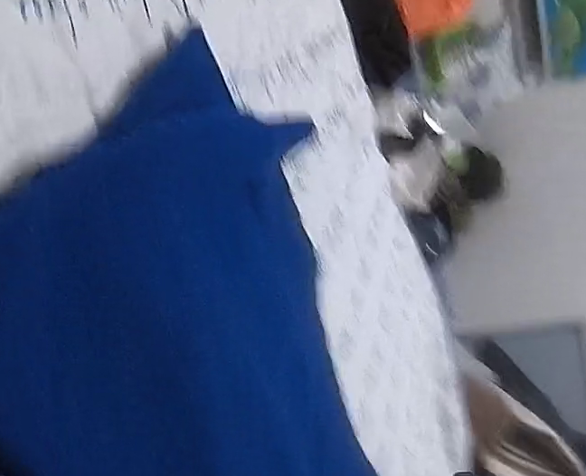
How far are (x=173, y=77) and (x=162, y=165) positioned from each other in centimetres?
6.8

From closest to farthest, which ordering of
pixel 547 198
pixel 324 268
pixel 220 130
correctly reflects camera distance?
pixel 220 130, pixel 324 268, pixel 547 198

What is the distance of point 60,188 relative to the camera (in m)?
0.17

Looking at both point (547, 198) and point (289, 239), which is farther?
point (547, 198)

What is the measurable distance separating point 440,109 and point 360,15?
0.711ft

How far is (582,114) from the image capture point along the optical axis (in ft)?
9.47

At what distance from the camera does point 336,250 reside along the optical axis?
0.53m

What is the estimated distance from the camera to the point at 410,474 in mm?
666

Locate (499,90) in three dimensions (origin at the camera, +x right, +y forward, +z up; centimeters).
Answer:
(86.9, 268.4, 62.7)

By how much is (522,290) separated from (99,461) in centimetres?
286.0

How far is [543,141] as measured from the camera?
9.991 ft

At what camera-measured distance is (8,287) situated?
14.4 centimetres

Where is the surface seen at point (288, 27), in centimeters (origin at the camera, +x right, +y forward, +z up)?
(-0.1, 51.8, 16.8)

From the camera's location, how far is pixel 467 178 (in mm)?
3057

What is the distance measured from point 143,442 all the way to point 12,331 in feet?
0.20

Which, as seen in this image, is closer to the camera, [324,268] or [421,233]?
[324,268]

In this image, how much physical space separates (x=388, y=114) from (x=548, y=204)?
2.33 meters

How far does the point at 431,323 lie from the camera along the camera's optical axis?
956 millimetres

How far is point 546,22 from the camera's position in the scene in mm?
2539

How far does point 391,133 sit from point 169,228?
791 mm

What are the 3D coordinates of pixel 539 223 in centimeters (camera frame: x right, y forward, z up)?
(114.7, 297.9, 8.6)

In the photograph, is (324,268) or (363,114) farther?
(363,114)

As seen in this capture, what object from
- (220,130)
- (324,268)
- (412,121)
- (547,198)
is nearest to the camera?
(220,130)
